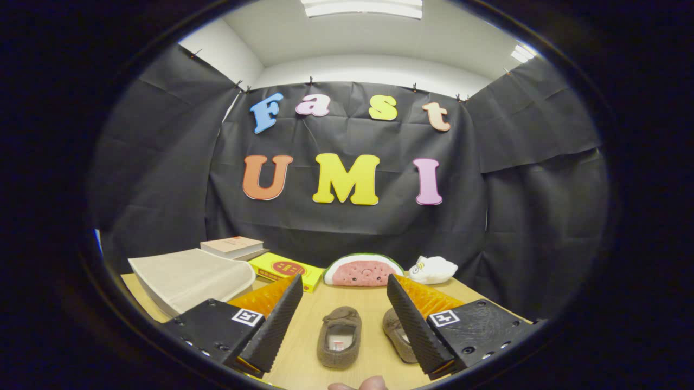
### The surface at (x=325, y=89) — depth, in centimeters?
100.0 cm.

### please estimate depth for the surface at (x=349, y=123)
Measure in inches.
38.6 in.

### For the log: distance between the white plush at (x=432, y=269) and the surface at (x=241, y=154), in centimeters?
128.0 cm.

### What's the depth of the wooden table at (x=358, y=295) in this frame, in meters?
0.502 m.

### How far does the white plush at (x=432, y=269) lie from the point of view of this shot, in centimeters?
54.5 cm.

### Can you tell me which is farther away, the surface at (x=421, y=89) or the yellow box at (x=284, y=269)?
The surface at (x=421, y=89).

